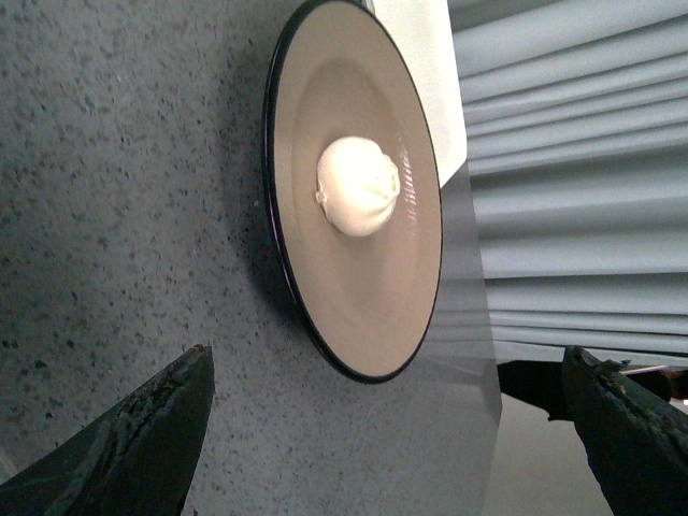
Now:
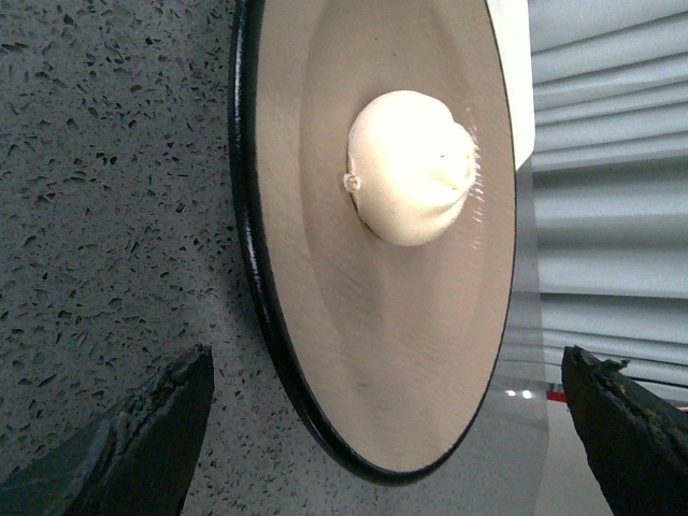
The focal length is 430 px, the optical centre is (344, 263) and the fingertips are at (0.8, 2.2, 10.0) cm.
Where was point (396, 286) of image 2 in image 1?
[354, 264]
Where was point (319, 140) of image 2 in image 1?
[300, 172]
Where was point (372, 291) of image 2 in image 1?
[338, 268]
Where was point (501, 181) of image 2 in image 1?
[428, 189]
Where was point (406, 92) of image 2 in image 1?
[351, 138]
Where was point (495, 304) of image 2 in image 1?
[428, 278]
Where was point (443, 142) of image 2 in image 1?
[376, 170]
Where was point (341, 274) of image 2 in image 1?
[318, 255]
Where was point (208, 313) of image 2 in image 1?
[237, 281]
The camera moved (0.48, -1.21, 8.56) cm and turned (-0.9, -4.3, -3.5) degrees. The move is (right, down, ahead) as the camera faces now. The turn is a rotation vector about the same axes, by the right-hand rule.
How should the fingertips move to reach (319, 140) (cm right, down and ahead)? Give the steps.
Match in image 1: (300, 172)
Lens distortion: small
With the camera's turn undone = (300, 172) rotated by (0.9, 4.3, 3.5) degrees = (338, 164)
Disparity in y = 164 - 140 = 24 px
Pixels from centre = 164 - 263 = -99 px
Depth = (focal length · move down - pixels from centre · move ahead) / disparity = (430 · (-1.21) - (-99) · 8.56) / 24 = (-520.3 - (-847.44)) / 24 = 327.14 / 24 = 13.6 cm
Right of the camera = (x - centre x) · depth / focal length = (319 - 344) · 13.6 / 430 = -0.8 cm
Down from the camera = (y - centre y) · depth / focal length = (140 - 263) · 13.6 / 430 = -3.9 cm
Offset = (right, down, depth) - fingertips = (-0.8, -3.9, 13.6) - (0.8, 2.2, 10.0) = (-1.6, -6.1, 3.6) cm
Is that point where the fingertips would close? no
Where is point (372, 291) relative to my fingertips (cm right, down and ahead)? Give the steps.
Match in image 1: (338, 268)
Lens distortion: small
With the camera's turn undone = (338, 268) rotated by (0.9, 4.3, 3.5) degrees = (370, 262)
Disparity in y = 262 - 291 = -29 px
Pixels from centre = 262 - 263 = -1 px
Depth = (focal length · move down - pixels from centre · move ahead) / disparity = (430 · (-1.21) - (-1) · 8.56) / (-29) = (-520.3 - (-8.56)) / (-29) = -511.74 / (-29) = 17.6 cm
Right of the camera = (x - centre x) · depth / focal length = (372 - 344) · 17.6 / 430 = 1.1 cm
Down from the camera = (y - centre y) · depth / focal length = (291 - 263) · 17.6 / 430 = 1.1 cm
Offset = (right, down, depth) - fingertips = (1.1, 1.1, 17.6) - (0.8, 2.2, 10.0) = (0.3, -1.1, 7.6) cm
Is that point where the fingertips would close? no
